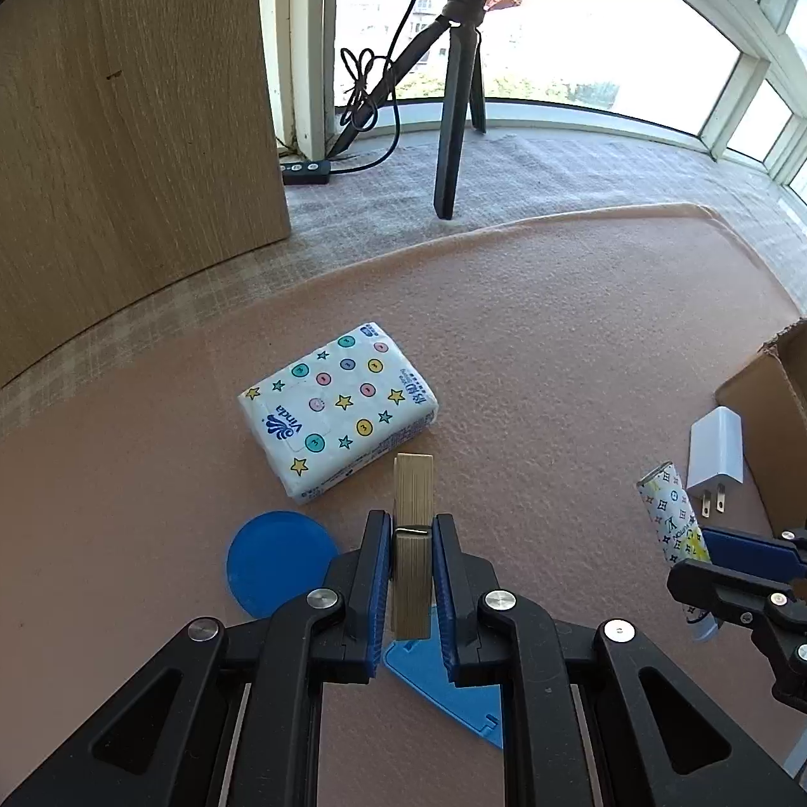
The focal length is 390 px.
[request] Is there more horizontal room between the white charger plug and the right edge of the photo than between it and the left edge?
[A] yes
[B] no
[reply] [B]
[request] A puck slides from the white charger plug horizontally toward the left border of the image. Will it go over the image's central vertical line?
[A] yes
[B] no
[reply] [A]
